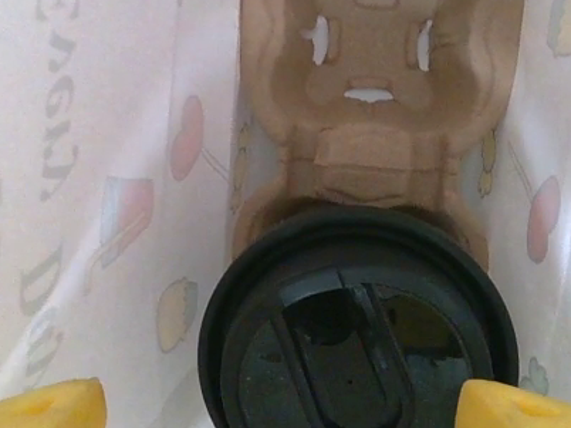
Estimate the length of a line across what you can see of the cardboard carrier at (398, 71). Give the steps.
Physical size: about 10.5 cm
Edge pixels: (240, 65), (512, 76)
Size in the image = sqrt((512 - 240)^2 + (76 - 65)^2) = 272 px
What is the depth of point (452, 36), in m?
0.230
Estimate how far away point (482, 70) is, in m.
0.214
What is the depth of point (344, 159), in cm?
22.2
